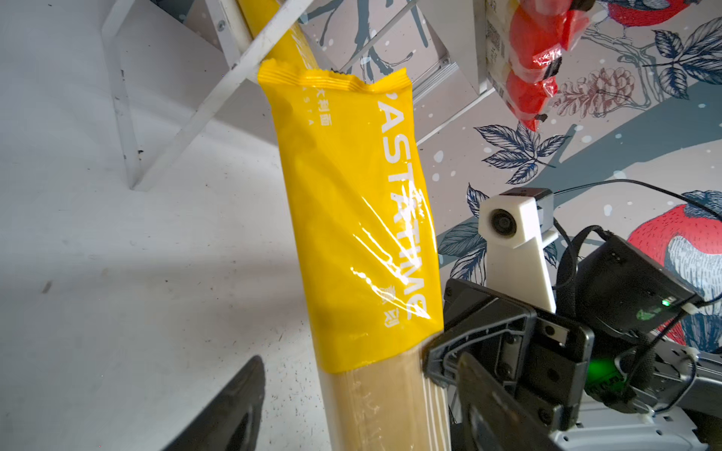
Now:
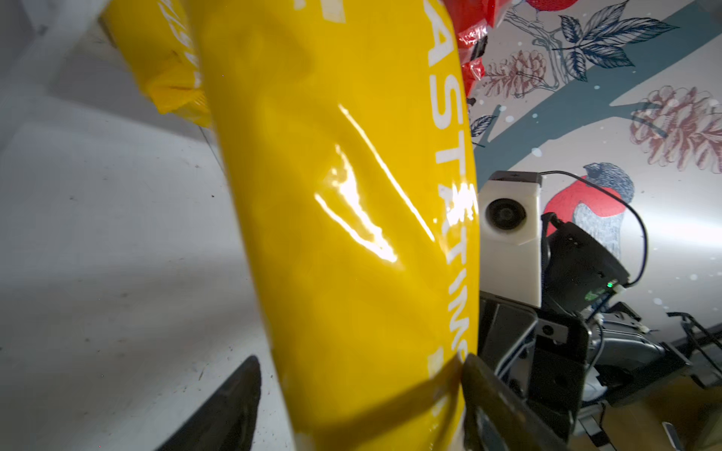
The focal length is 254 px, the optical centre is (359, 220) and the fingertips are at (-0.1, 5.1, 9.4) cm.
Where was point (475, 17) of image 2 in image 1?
[549, 41]
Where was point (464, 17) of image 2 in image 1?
[540, 41]
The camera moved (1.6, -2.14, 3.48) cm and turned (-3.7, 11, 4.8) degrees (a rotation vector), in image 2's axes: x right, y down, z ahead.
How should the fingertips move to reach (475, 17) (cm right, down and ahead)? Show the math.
In image 1: (549, 41)
Lens distortion: small
With the camera's turn undone = (549, 41) rotated by (3.7, -11, -4.8) degrees = (474, 24)
Disparity in y = 24 − 17 = 7 px, too small to triangulate
Estimated depth ≈ 15.8 cm
Right of the camera ≈ 7.2 cm
Down from the camera ≈ -11.8 cm
Offset = (right, down, depth) − fingertips = (7.2, -11.8, 15.8) − (-0.1, 5.1, 9.4) = (7.3, -16.9, 6.4) cm
Would the fingertips close on that exact spot? no
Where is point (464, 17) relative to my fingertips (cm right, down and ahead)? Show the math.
In image 1: (540, 41)
Lens distortion: small
With the camera's turn undone = (540, 41) rotated by (3.7, -11, -4.8) degrees = (466, 24)
Disparity in y = 24 − 17 = 7 px, too small to triangulate
Estimated depth ≈ 16.2 cm
Right of the camera ≈ 6.7 cm
Down from the camera ≈ -12.1 cm
Offset = (right, down, depth) − fingertips = (6.7, -12.1, 16.2) − (-0.1, 5.1, 9.4) = (6.8, -17.2, 6.8) cm
Would the fingertips close on that exact spot? no
